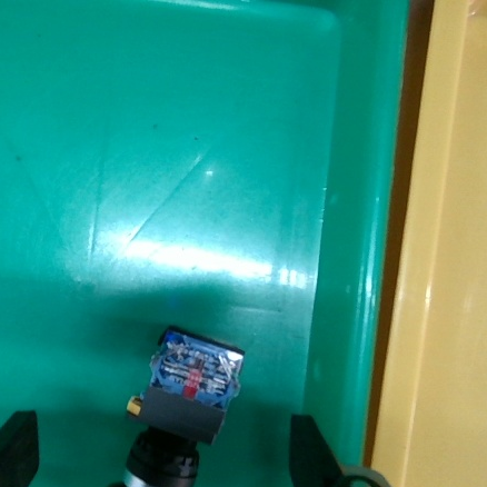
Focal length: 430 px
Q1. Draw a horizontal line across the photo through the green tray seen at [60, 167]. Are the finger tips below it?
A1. Yes.

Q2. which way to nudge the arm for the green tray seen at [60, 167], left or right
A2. Going by the photo, left.

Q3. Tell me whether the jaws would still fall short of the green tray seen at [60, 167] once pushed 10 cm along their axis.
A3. no

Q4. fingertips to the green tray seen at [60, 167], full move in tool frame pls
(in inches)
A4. Move 2.1 in left, 4.0 in up and 2.0 in forward.

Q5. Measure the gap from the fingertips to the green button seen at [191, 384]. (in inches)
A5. Around 0.7 in, I'd say.

